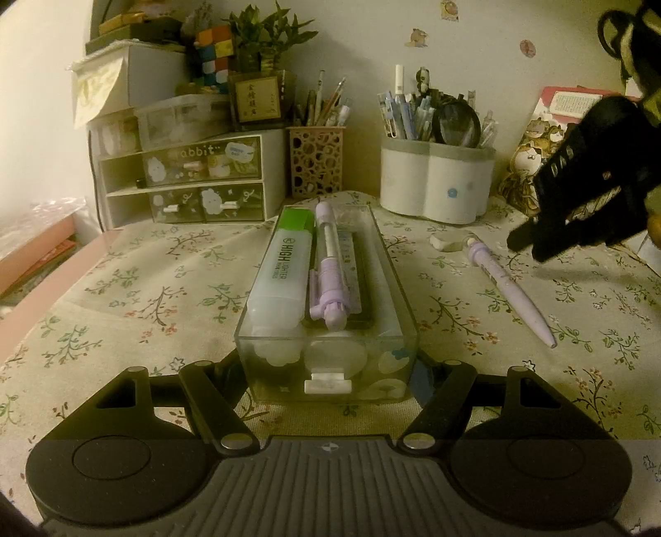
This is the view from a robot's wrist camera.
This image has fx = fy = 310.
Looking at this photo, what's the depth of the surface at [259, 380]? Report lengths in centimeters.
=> 12.1 centimeters.
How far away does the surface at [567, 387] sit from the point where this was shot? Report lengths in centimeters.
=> 12.8 centimeters.
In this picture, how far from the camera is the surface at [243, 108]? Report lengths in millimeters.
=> 327 millimeters.
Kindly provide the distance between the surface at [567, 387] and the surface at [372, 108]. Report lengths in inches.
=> 15.9 inches.
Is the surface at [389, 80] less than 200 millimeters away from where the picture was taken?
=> Nope.
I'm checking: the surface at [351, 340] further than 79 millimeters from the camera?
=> Yep.
